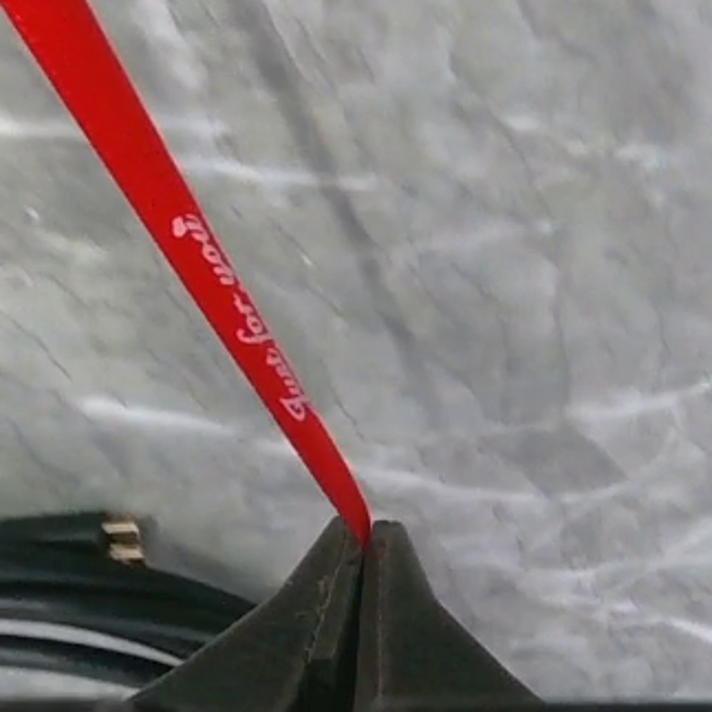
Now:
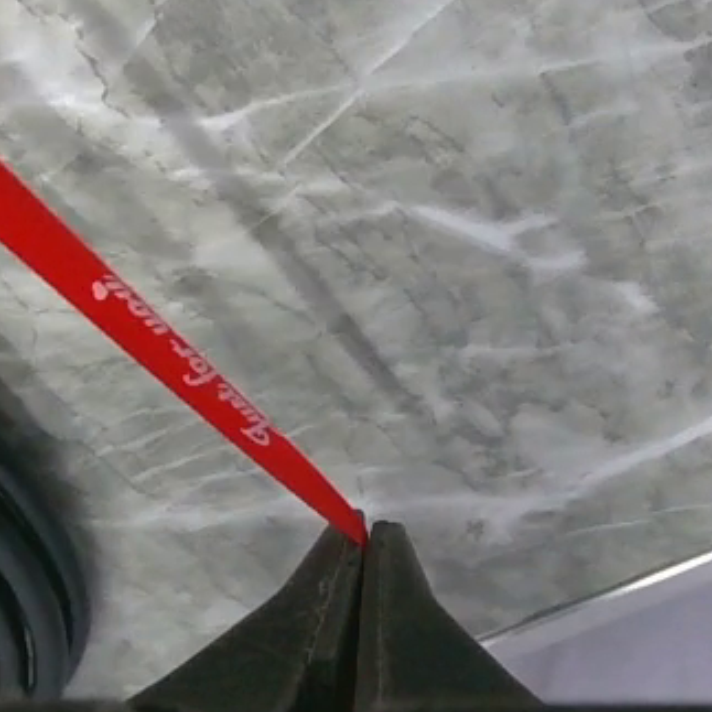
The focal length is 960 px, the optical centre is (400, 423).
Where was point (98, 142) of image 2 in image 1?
[505, 581]
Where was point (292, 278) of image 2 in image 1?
[584, 653]
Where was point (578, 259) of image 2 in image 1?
out of view
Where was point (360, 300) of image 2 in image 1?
[620, 666]
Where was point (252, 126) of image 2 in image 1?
[595, 577]
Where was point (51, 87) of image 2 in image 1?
[492, 554]
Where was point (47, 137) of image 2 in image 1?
[477, 577]
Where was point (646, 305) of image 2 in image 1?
out of view
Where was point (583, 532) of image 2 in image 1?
out of view
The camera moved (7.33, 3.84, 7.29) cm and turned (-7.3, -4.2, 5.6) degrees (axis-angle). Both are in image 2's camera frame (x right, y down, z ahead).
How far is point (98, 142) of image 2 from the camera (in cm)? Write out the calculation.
Match in image 1: (505, 581)
Lens distortion: small
Corrected for the turn = (505, 581) rotated by (7.3, 4.2, -5.6) degrees = (584, 444)
Shift in x = 584 - 98 = 486 px
Pixels from centre = 584 - 400 = 184 px
Depth = (focal length · move right - pixels from centre · move ahead) / shift = (960 · 7.33 - 184 · 7.29) / 486 = (7036.8 - 1341.36) / 486 = 5695.44 / 486 = 11.7 cm
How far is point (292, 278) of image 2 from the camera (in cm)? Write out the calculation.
Match in image 1: (584, 653)
Lens distortion: small
Corrected for the turn = (584, 653) rotated by (7.3, 4.2, -5.6) degrees = (669, 508)
Shift in x = 669 - 292 = 377 px
Pixels from centre = 669 - 400 = 269 px
Depth = (focal length · move right - pixels from centre · move ahead) / shift = (960 · 7.33 - 269 · 7.29) / 377 = (7036.8 - 1961.01) / 377 = 5075.79 / 377 = 13.5 cm
